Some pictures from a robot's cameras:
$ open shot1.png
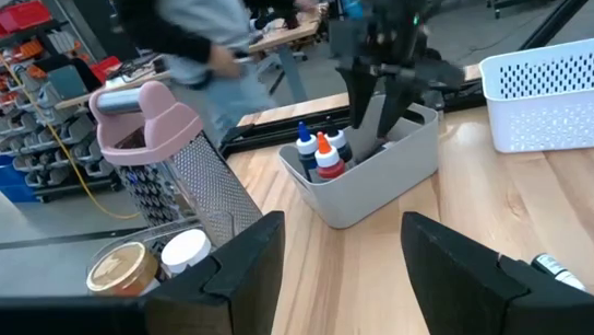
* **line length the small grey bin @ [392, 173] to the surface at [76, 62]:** 2.51 m
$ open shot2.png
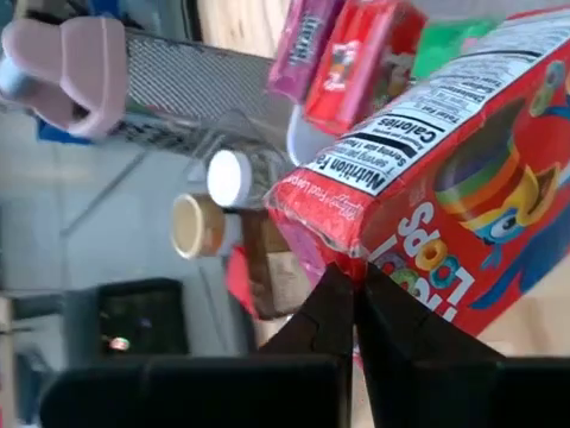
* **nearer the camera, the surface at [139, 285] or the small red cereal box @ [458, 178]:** The small red cereal box @ [458, 178]
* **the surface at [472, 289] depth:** 0.12 m
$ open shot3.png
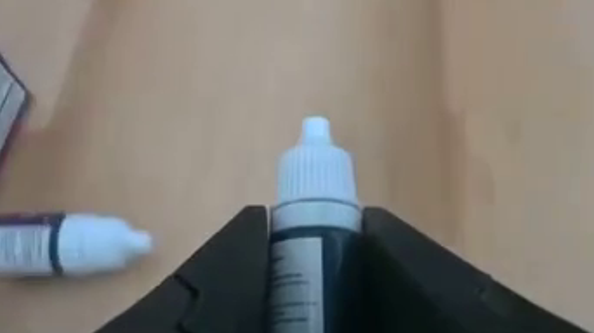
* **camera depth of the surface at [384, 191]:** 0.17 m
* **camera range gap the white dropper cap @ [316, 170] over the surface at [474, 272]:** 0.02 m
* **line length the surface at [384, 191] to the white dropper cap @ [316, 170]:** 0.08 m
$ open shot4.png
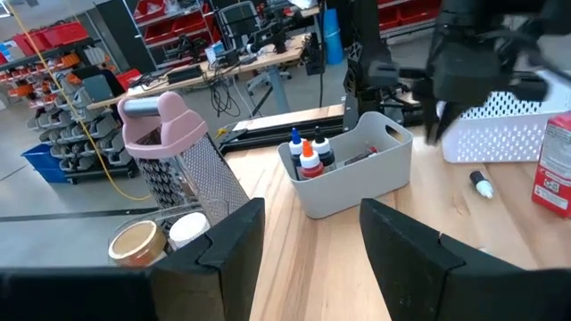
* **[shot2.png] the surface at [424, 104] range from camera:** 0.12 m
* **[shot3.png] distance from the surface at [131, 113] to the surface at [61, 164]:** 0.03 m
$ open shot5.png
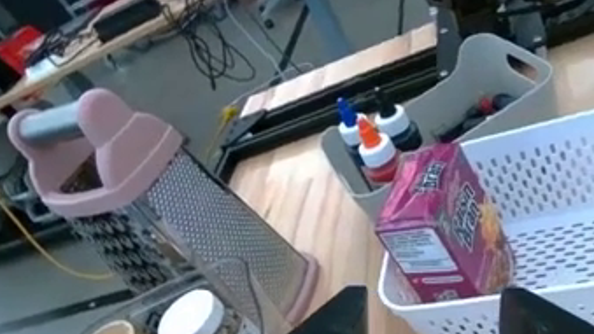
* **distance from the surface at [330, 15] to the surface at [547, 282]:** 2.17 m
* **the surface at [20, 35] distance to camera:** 2.75 m
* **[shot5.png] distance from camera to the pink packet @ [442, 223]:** 0.32 m
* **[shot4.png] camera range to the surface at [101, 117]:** 2.60 m
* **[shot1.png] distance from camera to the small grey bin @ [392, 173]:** 0.43 m
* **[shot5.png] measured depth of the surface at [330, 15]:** 2.43 m
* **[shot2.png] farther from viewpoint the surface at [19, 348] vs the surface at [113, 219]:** The surface at [113, 219]
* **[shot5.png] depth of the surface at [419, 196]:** 0.33 m
